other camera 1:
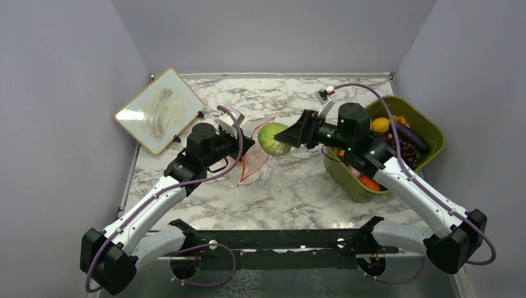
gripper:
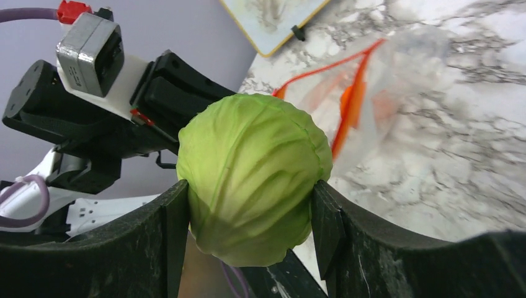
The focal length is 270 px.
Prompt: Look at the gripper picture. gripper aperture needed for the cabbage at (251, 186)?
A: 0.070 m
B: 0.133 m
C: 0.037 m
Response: A

